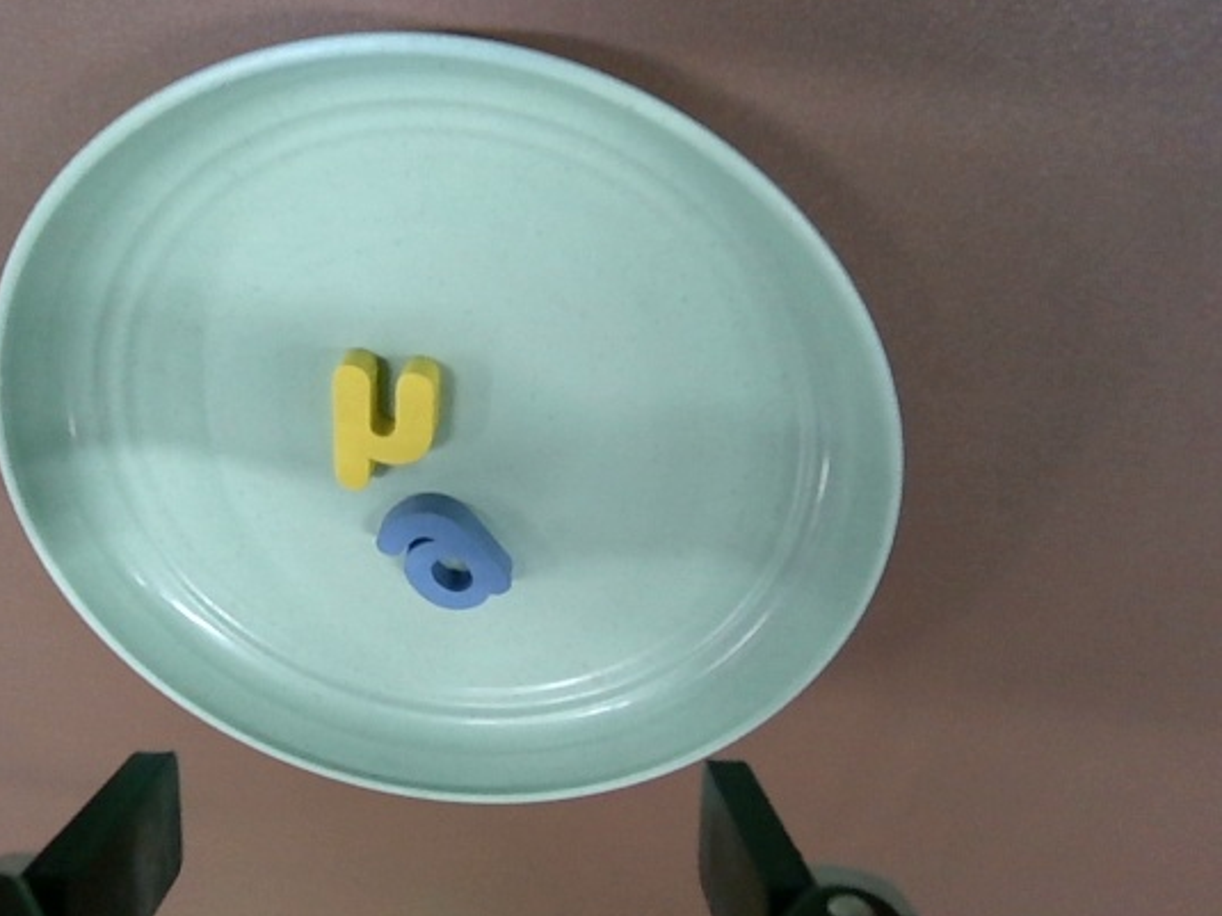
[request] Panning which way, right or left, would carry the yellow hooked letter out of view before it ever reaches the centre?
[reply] right
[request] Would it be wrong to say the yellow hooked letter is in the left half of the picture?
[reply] no
